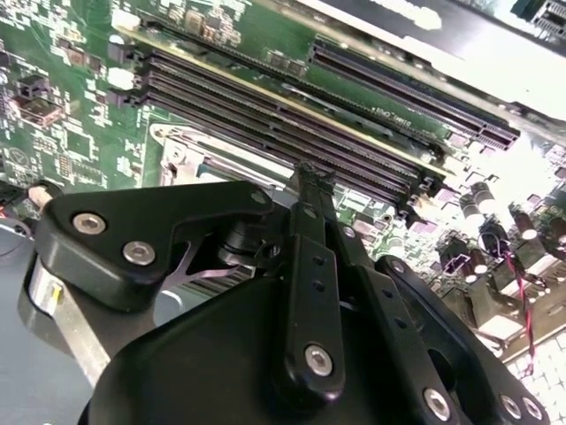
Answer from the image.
<question>Is the point at <477, 367> nearer to the point the photo was taken from than the point at <117, 347>?</question>
<answer>no</answer>
<question>Looking at this photo, what's the depth of the point at <329, 307>?</question>
<answer>3.0 inches</answer>
<question>So which is further, the point at <261, 314> or the point at <341, 298>?</question>
<answer>the point at <341, 298></answer>
<question>How far into the scene is the point at <95, 127>, counting from the camera?</question>
<answer>7.3 inches</answer>
<question>Depth estimate for the point at <125, 176>, please.</question>
<answer>8.0 inches</answer>
<question>Please estimate how far the point at <117, 347> lies from the point at <125, 176>.</question>
<answer>6.2 inches</answer>
